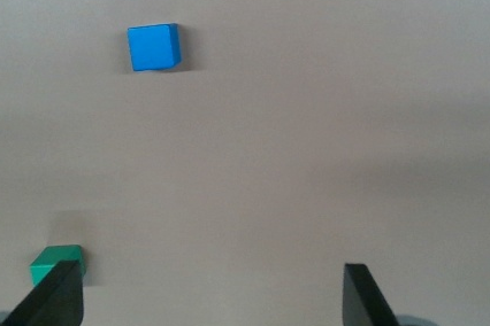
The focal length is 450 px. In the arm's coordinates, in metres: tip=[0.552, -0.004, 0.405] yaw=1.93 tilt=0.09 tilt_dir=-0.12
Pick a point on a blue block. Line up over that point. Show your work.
Blue block: pixel (153, 43)
Going straight down, the gripper lands at: (248, 96)
Gap right in the picture ~ -0.106 m
Gap up in the picture ~ 0.071 m
Picture right, in the arm's axes = (cos(yaw), sin(yaw)) = (cos(1.93), sin(1.93)) = (-0.352, 0.936)
Picture up, in the arm's axes = (-sin(yaw), cos(yaw)) = (-0.936, -0.352)
Move = gap right * picture right + gap up * picture up = -0.106 * (-0.352, 0.936) + 0.071 * (-0.936, -0.352) = (-0.029, -0.124) m
Goal = tip + move = (0.552, -0.004) + (-0.029, -0.124) = (0.523, -0.128) m
Distance to move = sqrt((-0.029)**2 + (-0.124)**2) = 0.127 m
Lined up to begin with (within 0.02 m)? 0.127 >= 0.02, so no
